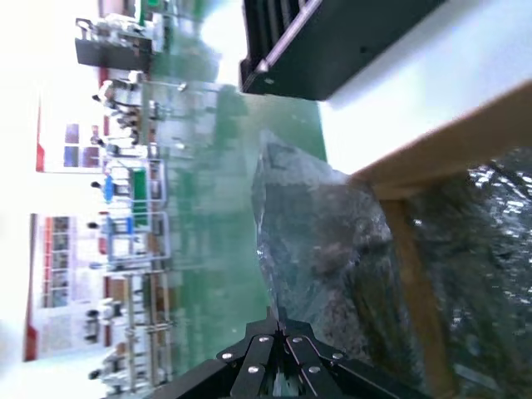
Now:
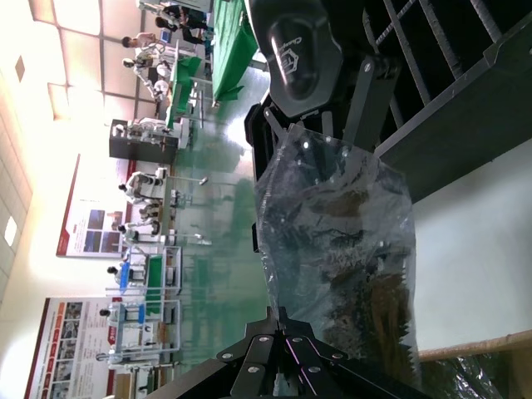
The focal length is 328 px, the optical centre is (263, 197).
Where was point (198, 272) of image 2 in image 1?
[183, 185]
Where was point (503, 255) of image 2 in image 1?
out of view
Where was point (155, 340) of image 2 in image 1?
[145, 249]
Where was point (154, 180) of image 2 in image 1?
[128, 85]
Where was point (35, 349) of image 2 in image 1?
[29, 261]
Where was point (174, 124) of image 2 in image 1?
[147, 22]
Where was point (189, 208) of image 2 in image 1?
[170, 120]
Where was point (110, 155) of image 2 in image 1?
[79, 61]
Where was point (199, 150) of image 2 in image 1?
[176, 54]
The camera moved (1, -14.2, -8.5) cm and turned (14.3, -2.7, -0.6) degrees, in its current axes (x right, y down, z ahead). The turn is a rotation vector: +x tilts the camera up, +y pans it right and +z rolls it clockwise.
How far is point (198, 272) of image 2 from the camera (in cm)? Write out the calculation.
Match in image 1: (183, 185)
Lens distortion: small
Corrected for the turn = (183, 185) rotated by (-14.3, 2.7, 0.6) degrees = (197, 267)
Parallax in y = 267 - 272 = -5 px, too small to triangulate
Estimated depth ≈ 522.2 cm
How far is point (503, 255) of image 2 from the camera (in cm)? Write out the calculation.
Match in image 1: out of view, so can't triangulate
Estimated depth ≈ 37.1 cm
